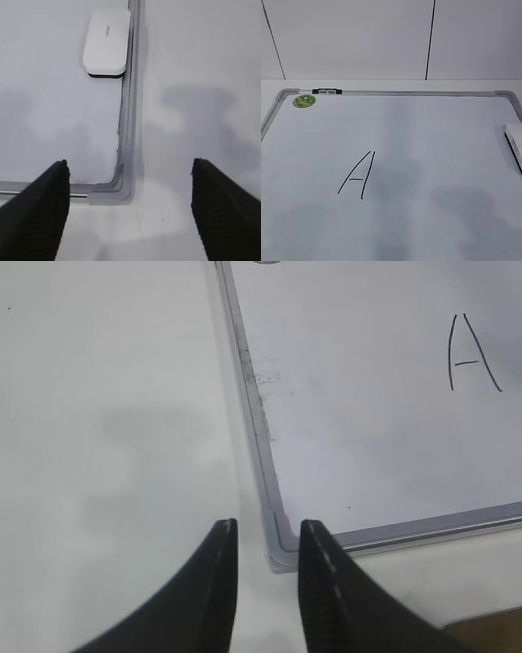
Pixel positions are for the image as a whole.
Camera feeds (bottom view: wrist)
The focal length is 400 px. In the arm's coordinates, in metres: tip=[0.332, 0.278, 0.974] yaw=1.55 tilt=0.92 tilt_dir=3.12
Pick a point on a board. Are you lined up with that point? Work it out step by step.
Board: at (367, 424)
Going straight down, the gripper lands at: (264, 630)
Offset right in the picture ≈ 0.092 m
Offset up in the picture ≈ 0.169 m
Picture right, in the arm's axes = (cos(yaw), sin(yaw)) = (cos(1.55), sin(1.55)) = (0.021, 1.000)
Picture up, in the arm's axes = (-sin(yaw), cos(yaw)) = (-1.000, 0.021)
Move = offset right × picture right + offset up × picture up = 0.092 × (0.021, 1.000) + 0.169 × (-1.000, 0.021) = (-0.167, 0.096) m
New position = tip + move = (0.332, 0.278) + (-0.167, 0.096) = (0.165, 0.374) m
Distance to move = √((-0.167)² + 0.096²) = 0.193 m
Lined up (within 0.02 m)? 0.193 ≥ 0.02, so no
